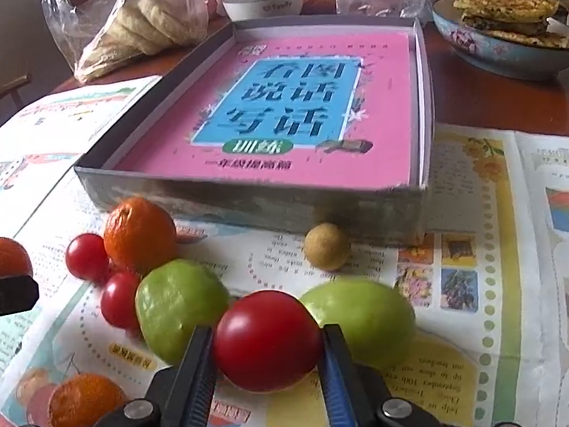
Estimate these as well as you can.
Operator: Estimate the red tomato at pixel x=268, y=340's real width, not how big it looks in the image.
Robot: 0.031 metres
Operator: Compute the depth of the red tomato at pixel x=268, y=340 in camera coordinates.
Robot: 0.102 metres
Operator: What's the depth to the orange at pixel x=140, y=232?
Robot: 0.191 metres
